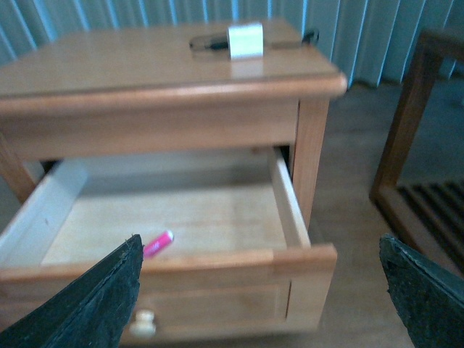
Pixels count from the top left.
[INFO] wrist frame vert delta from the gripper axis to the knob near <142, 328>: down by 19 cm
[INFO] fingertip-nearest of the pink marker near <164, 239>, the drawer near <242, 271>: the drawer
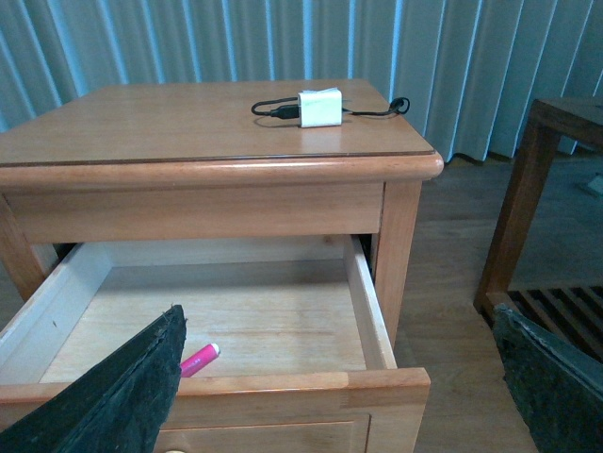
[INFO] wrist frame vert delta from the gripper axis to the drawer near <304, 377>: down by 14 cm
